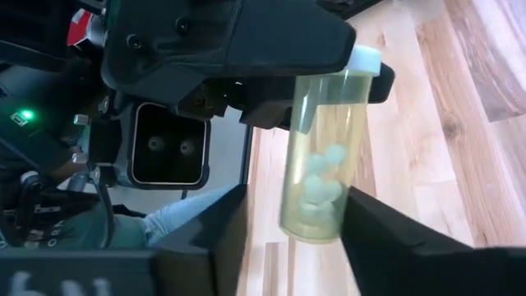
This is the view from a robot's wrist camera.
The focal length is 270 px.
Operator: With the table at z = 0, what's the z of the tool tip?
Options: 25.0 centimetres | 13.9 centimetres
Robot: 25.0 centimetres
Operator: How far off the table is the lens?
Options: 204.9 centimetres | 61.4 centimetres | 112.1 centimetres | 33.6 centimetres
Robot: 33.6 centimetres
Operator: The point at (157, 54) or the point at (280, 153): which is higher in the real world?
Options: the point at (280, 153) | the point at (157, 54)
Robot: the point at (157, 54)
